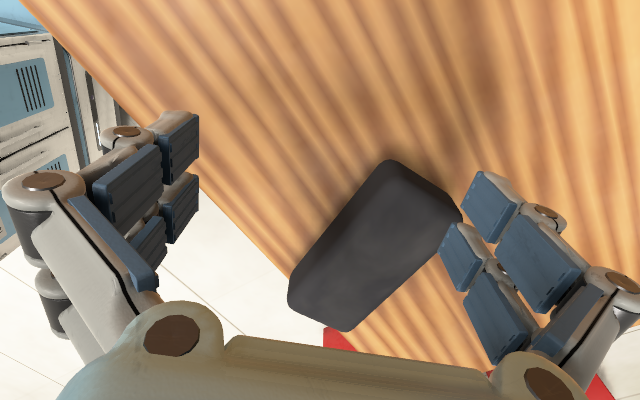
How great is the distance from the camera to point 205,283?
4.588 feet

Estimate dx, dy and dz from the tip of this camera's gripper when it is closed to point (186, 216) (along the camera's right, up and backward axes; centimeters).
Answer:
(-6.3, -1.2, 0.8)

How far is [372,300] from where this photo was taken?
223mm

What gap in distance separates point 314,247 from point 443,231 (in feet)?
0.295

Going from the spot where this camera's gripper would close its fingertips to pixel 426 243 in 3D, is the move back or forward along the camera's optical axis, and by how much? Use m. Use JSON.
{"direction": "forward", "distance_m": 0.048}

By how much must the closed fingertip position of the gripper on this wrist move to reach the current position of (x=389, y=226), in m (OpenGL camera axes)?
(0.036, -0.020, -0.042)

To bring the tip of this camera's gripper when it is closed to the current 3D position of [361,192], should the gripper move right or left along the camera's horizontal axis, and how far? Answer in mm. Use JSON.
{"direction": "right", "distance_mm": 21}

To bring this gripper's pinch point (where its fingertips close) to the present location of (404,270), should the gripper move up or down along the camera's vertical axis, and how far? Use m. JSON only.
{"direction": "down", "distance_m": 0.050}

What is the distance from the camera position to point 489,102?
19.1 cm

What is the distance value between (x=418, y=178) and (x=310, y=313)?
0.397 feet

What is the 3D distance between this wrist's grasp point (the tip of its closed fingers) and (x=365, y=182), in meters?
0.065

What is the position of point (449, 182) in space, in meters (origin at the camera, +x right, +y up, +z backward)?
(0.088, 0.012, -0.219)

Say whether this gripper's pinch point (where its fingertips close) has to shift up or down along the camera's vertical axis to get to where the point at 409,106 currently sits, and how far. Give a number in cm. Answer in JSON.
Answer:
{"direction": "up", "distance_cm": 5.2}

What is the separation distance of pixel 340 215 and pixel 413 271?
6.0 cm

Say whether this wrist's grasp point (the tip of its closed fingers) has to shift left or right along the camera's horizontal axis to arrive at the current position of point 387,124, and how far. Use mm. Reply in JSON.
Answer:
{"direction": "right", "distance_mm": 36}

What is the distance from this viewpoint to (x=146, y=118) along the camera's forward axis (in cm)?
20.1

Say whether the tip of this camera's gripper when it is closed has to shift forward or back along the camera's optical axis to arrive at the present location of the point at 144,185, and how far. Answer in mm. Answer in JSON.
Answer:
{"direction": "back", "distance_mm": 52}

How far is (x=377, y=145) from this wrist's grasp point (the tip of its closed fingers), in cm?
7.3

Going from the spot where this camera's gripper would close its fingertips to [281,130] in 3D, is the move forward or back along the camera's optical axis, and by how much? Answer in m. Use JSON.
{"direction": "forward", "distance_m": 0.054}

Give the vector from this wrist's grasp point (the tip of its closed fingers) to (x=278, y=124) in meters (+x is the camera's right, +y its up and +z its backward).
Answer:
(-0.031, 0.043, -0.052)
